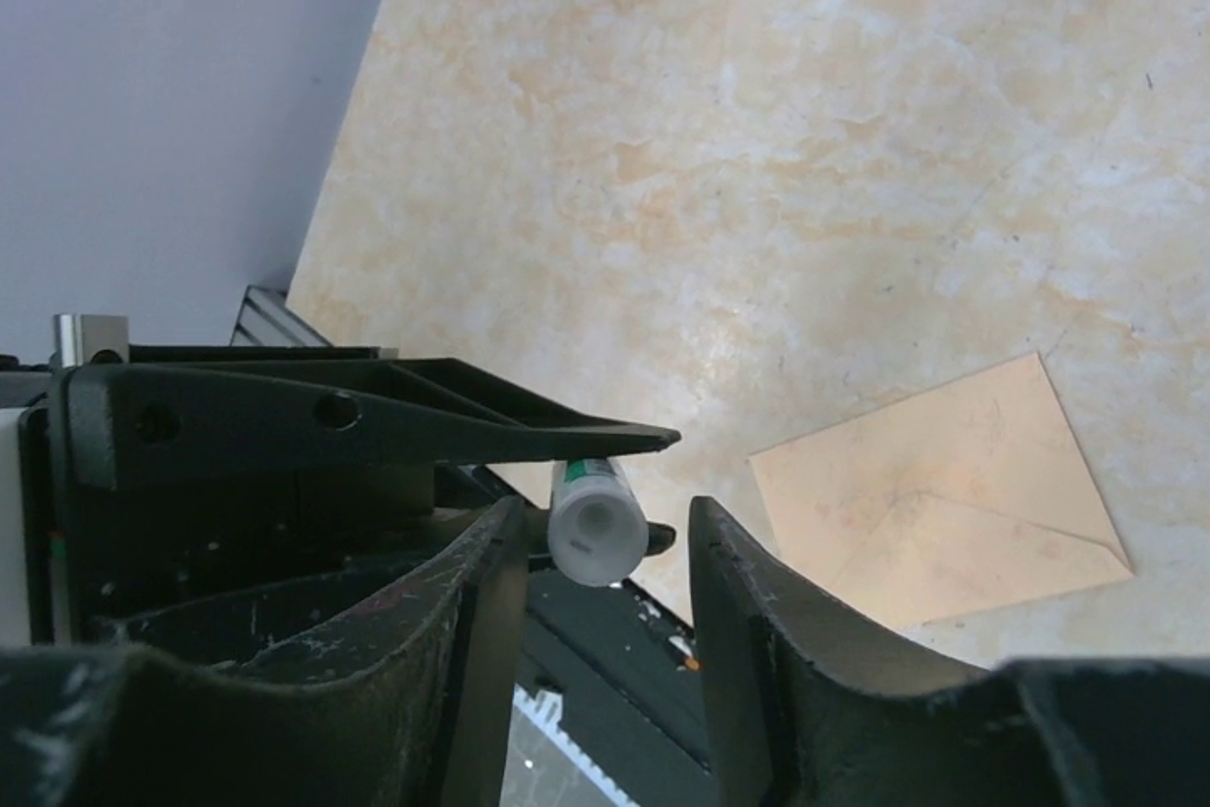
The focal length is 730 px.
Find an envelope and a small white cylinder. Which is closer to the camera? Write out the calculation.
Envelope: pixel (936, 511), depth ≈ 37.3 cm
Small white cylinder: pixel (594, 511), depth ≈ 14.3 cm
Depths: 14.3 < 37.3
Answer: small white cylinder
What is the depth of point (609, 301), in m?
0.490
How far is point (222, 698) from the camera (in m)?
0.040
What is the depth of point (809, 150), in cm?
41.6
